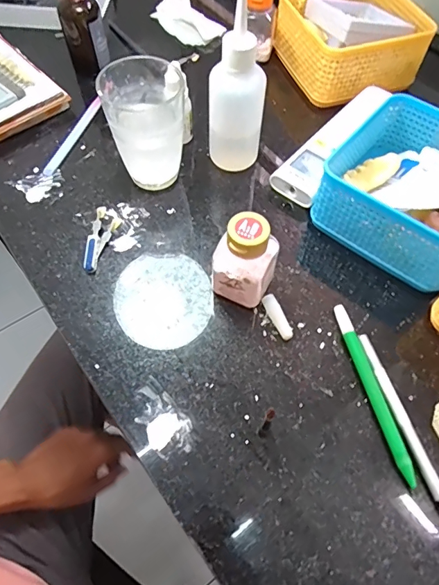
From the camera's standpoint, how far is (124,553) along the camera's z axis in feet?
2.916

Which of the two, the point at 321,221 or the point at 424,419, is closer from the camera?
the point at 424,419

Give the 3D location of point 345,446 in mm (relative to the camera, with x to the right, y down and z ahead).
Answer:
(85, 104, 282)

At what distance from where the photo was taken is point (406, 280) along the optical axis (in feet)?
1.125

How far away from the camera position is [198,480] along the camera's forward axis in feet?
0.889

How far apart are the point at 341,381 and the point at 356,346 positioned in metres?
0.029

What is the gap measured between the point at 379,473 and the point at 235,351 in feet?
0.413

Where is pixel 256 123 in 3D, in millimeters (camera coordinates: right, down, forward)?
(33, -149, 373)

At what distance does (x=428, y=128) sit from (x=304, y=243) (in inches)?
6.26

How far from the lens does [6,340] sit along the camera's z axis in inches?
47.44

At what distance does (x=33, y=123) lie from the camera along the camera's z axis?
0.439m

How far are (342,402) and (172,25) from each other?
49.5cm

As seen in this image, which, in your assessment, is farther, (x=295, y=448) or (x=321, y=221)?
(x=321, y=221)

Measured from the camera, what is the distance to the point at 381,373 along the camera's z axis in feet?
0.998

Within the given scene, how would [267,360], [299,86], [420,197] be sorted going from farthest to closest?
[299,86], [420,197], [267,360]

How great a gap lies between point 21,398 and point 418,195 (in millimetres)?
535

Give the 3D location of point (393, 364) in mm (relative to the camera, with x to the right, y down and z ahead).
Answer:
(128, 53, 310)

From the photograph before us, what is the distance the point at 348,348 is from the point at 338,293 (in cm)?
5.1

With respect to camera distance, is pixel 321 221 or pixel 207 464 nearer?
pixel 207 464

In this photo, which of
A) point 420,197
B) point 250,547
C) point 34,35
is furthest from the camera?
point 34,35

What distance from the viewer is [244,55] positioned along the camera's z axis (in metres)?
0.322

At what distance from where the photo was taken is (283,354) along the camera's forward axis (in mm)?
315

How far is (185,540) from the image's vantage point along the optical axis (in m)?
0.904
